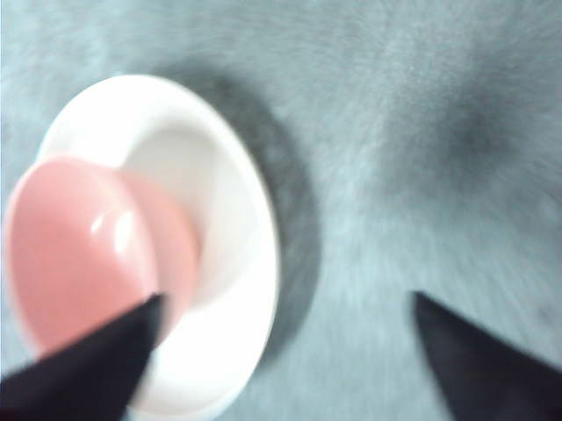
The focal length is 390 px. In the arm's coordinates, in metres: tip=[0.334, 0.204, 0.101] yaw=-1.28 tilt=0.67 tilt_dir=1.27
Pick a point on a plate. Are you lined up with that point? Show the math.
Plate: at (237, 219)
Spot straight below the gripper: (371, 273)
Gap right in the picture ≈ -0.067 m
Gap up in the picture ≈ 0.022 m
Picture right, in the arm's axes = (cos(yaw), sin(yaw)) = (cos(-1.28), sin(-1.28)) = (0.287, -0.958)
Picture up, in the arm's axes = (-sin(yaw), cos(yaw)) = (0.958, 0.287)
Move = gap right × picture right + gap up × picture up = -0.067 × (0.287, -0.958) + 0.022 × (0.958, 0.287) = (0.002, 0.071) m
Goal = tip + move = (0.334, 0.204) + (0.002, 0.071) = (0.336, 0.275) m
Distance to move = √(0.002² + 0.071²) = 0.071 m
Lined up (within 0.02 m)? 0.071 ≥ 0.02, so no
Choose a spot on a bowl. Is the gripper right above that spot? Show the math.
Bowl: at (79, 255)
Spot straight below the gripper: (371, 273)
Gap right in the picture ≈ -0.177 m
Gap up in the picture ≈ -0.003 m
Picture right, in the arm's axes = (cos(yaw), sin(yaw)) = (cos(-1.28), sin(-1.28)) = (0.287, -0.958)
Picture up, in the arm's axes = (-sin(yaw), cos(yaw)) = (0.958, 0.287)
Move = gap right × picture right + gap up × picture up = -0.177 × (0.287, -0.958) + (-0.003) × (0.958, 0.287) = (-0.054, 0.169) m
Goal = tip + move = (0.334, 0.204) + (-0.054, 0.169) = (0.280, 0.373) m
Distance to move = √((-0.054)² + 0.169²) = 0.177 m
Lined up (within 0.02 m)? 0.177 ≥ 0.02, so no
